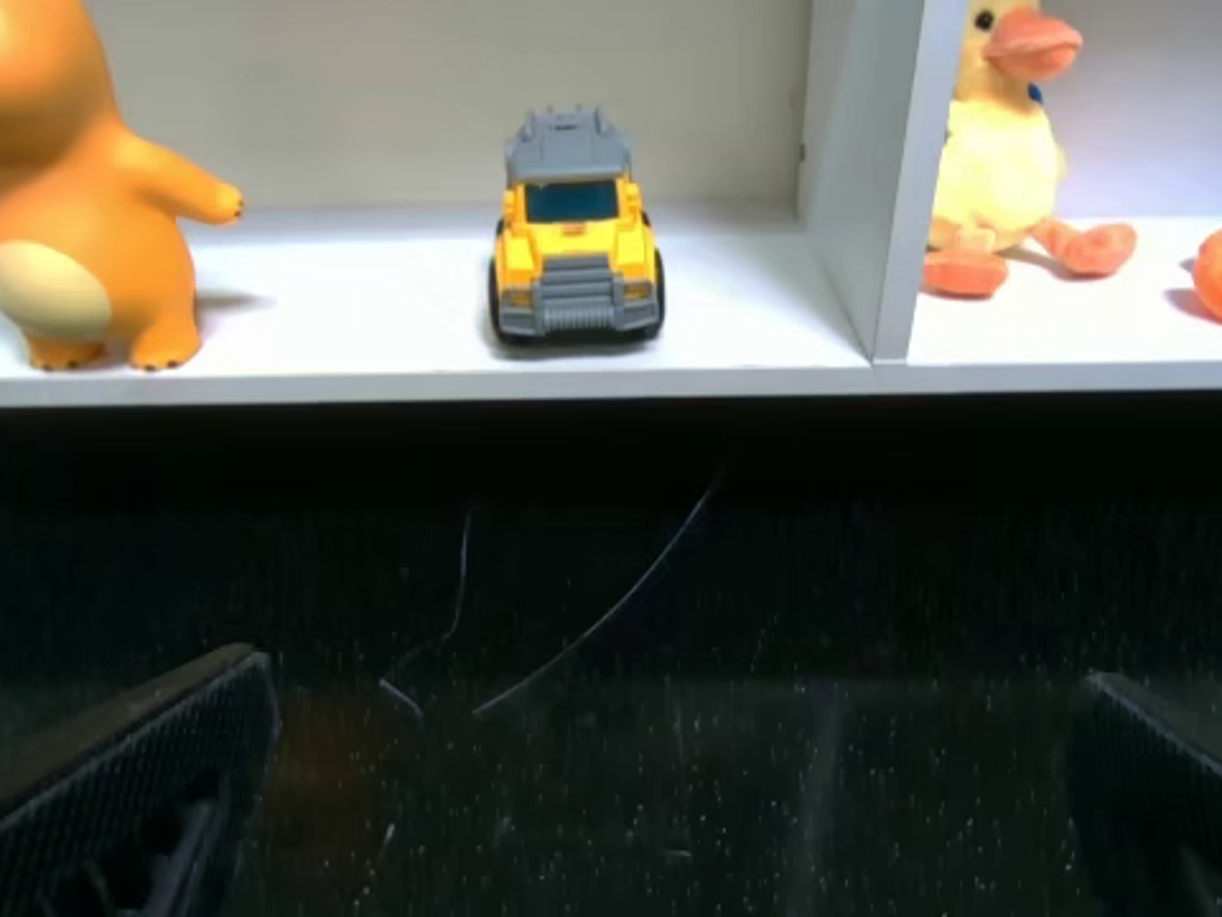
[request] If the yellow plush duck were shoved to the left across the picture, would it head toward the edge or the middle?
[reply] The middle.
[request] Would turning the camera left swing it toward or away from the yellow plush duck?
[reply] Away from.
